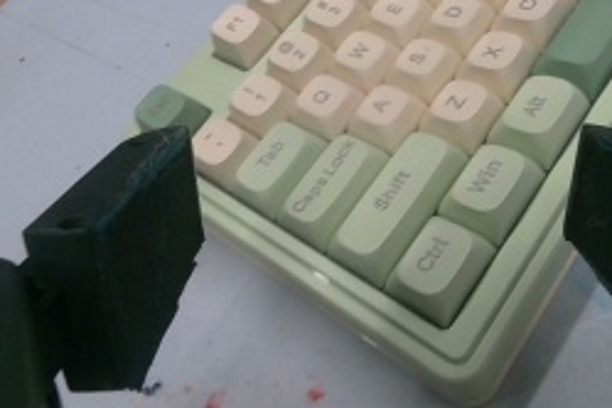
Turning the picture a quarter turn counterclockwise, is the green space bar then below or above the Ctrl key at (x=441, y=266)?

Above

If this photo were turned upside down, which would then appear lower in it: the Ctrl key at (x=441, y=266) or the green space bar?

The green space bar

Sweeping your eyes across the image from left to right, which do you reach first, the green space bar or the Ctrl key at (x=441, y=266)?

The Ctrl key

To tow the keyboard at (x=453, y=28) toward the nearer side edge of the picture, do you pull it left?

No

